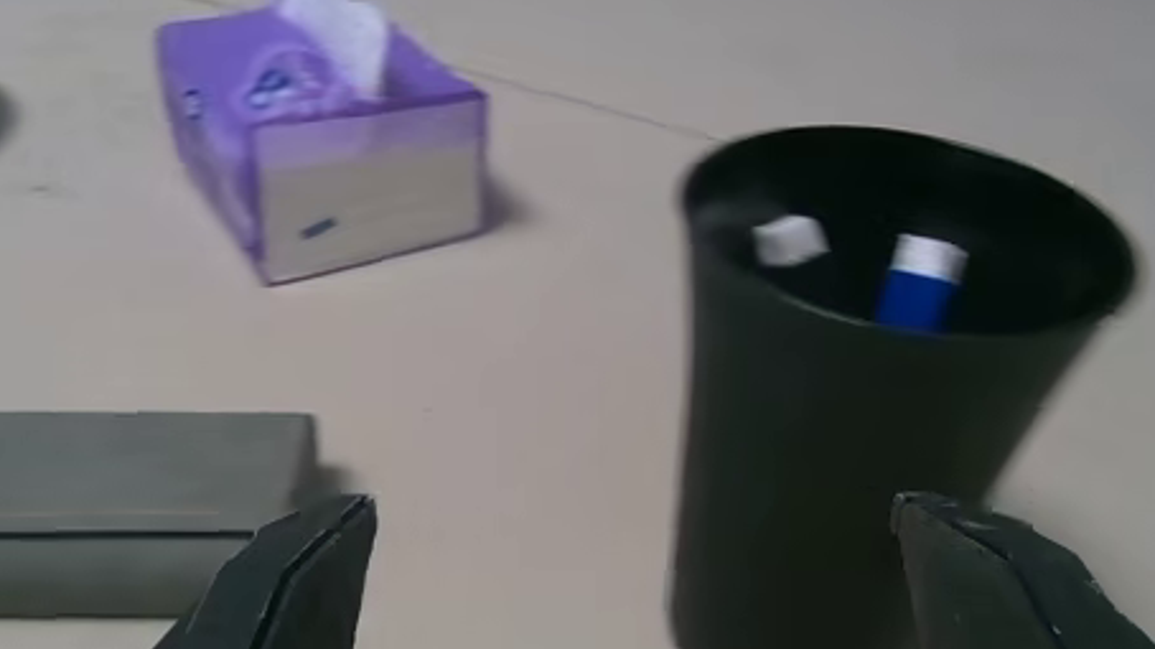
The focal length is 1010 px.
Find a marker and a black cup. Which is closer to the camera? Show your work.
Marker: at (927, 271), depth ≈ 21.1 cm
Black cup: at (830, 411), depth ≈ 16.9 cm
Depths: 16.9 < 21.1
Answer: black cup
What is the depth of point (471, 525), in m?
0.282
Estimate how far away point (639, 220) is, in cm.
42.9
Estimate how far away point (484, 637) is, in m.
0.251
